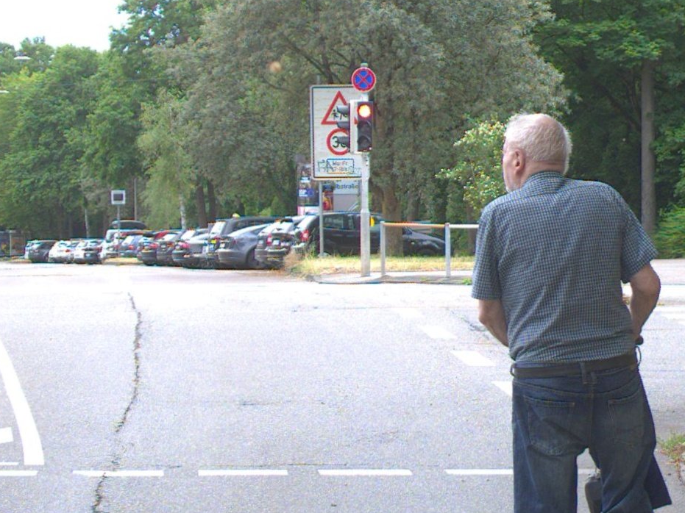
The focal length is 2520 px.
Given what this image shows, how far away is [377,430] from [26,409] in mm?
2868

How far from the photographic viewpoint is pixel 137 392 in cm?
1983

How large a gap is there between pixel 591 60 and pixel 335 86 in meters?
11.7

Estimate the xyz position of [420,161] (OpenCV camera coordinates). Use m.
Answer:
(1.61, -1.96, 52.10)

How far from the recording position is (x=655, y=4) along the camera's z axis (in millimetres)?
60384

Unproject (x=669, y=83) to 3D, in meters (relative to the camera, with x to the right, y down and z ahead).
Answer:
(8.12, -4.28, 62.25)

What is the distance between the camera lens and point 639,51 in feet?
198

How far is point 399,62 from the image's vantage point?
5164cm

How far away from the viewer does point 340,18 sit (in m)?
52.7

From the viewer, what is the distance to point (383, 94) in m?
53.6

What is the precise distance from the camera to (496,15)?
169ft

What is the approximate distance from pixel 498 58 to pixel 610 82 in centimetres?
1223

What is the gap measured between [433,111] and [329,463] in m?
40.0

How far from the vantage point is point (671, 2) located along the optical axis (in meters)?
60.1

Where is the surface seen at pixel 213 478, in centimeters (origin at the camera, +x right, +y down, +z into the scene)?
(-72, 124, 1424)

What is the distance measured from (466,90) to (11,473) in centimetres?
4281

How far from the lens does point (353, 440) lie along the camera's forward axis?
16354 millimetres
